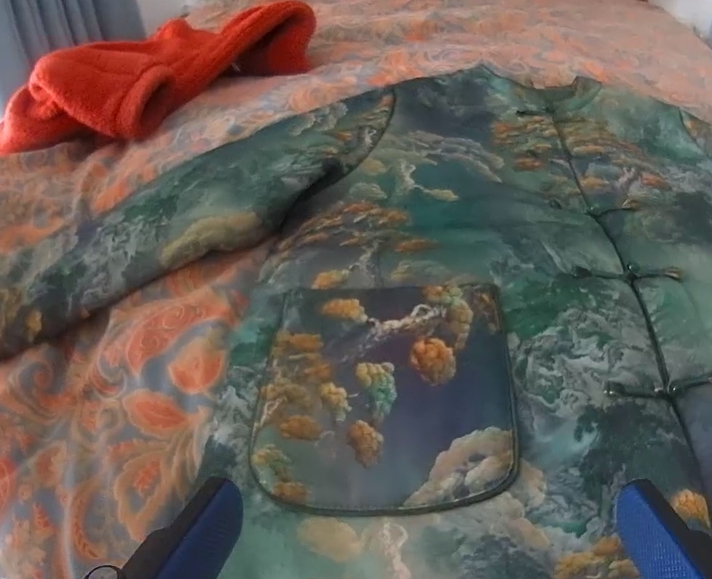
What's the z-distance of the point at (118,448) from the camera?
A) 37 cm
B) 53 cm
C) 18 cm
D) 25 cm
Answer: D
What's the z-distance of the point at (327,571) from the camera?
A) 17 cm
B) 9 cm
Answer: A
What's the z-distance of the point at (146,239) from the camera?
A) 36 cm
B) 9 cm
C) 70 cm
D) 18 cm
Answer: A
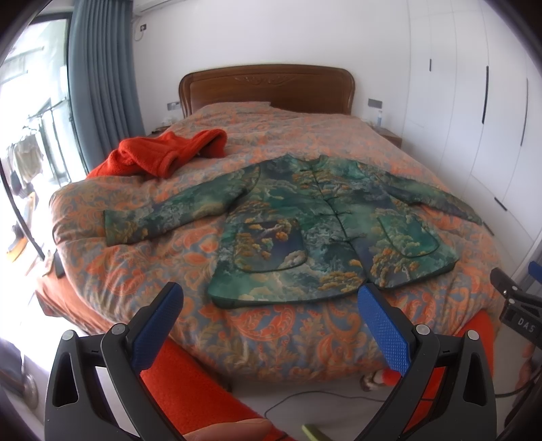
What's the z-distance of the point at (313,205) from the camera?
A) 105 cm
B) 53 cm
Answer: B
What's the z-distance of the point at (365,180) from the camera?
A) 128 cm
B) 34 cm
C) 66 cm
Answer: C
What's the z-distance of the point at (148,230) from the camera?
A) 83 cm
B) 45 cm
C) 153 cm
Answer: B
